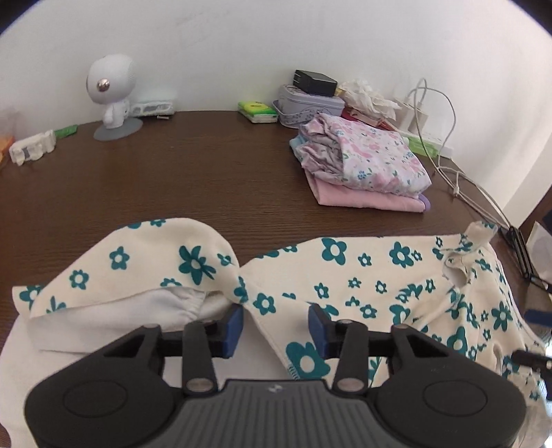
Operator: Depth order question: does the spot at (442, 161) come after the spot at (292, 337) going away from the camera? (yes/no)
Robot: Yes.
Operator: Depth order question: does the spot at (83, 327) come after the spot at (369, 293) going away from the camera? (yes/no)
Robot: No.
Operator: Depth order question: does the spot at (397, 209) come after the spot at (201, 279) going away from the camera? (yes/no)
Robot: Yes.
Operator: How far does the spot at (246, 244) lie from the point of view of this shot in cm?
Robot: 22.2 centimetres.
